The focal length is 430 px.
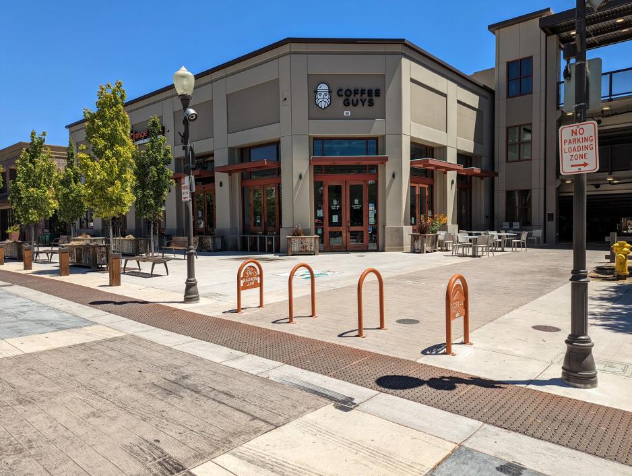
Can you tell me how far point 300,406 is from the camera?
164 inches

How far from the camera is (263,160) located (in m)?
21.4

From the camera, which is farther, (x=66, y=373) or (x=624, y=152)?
(x=624, y=152)

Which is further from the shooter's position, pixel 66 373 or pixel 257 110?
pixel 257 110

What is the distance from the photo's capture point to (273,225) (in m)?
22.9

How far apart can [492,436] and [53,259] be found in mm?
22815

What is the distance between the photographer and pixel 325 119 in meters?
21.1

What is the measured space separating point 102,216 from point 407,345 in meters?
12.7

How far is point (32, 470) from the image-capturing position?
311cm

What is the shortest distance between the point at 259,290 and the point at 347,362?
19.6 ft

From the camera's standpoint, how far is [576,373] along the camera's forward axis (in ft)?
14.9

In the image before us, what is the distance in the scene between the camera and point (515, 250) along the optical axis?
2159cm

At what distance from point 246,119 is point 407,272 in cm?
1384

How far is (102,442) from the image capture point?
3496 mm

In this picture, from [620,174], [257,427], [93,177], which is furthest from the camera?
[620,174]

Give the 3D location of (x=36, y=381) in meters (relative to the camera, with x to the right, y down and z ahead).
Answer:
(-3.15, 1.61, 4.86)

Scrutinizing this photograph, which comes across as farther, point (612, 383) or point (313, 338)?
point (313, 338)

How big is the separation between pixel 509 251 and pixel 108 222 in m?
17.8

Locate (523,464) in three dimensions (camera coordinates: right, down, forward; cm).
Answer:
(150, 164, 312)

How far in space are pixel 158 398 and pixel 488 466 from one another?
3.10 metres

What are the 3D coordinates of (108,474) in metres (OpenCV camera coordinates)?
(-1.48, 1.68, 3.06)

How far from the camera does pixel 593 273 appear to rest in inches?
504

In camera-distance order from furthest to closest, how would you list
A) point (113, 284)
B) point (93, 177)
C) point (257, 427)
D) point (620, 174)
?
point (620, 174) > point (93, 177) > point (113, 284) > point (257, 427)
